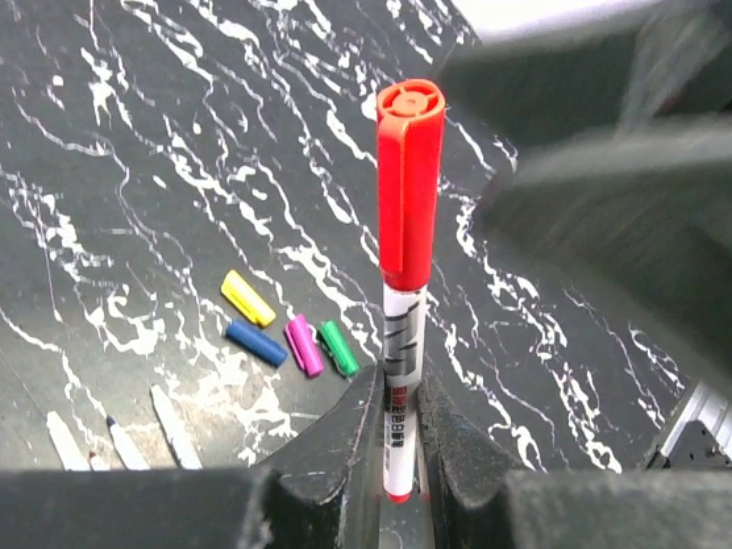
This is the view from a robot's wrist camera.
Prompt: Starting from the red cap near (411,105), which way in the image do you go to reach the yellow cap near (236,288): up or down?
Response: Down.

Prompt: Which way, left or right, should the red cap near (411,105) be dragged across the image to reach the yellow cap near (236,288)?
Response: Left.

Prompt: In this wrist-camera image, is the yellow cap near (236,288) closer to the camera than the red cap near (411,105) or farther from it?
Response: Farther.

